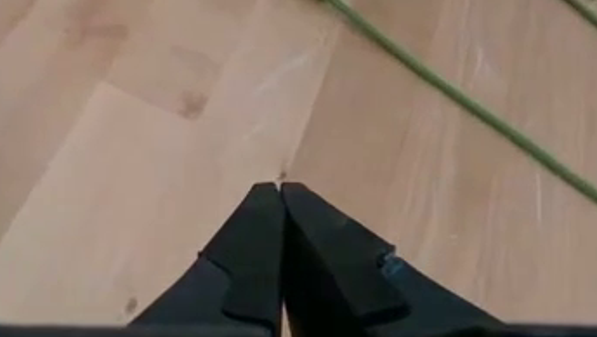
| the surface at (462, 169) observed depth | 0.29m |
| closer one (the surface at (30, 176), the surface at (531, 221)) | the surface at (30, 176) |
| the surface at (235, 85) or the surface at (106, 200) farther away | the surface at (235, 85) |
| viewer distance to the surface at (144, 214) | 0.23m |
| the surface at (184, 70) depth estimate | 0.26m |
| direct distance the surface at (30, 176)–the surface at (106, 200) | 0.03m |
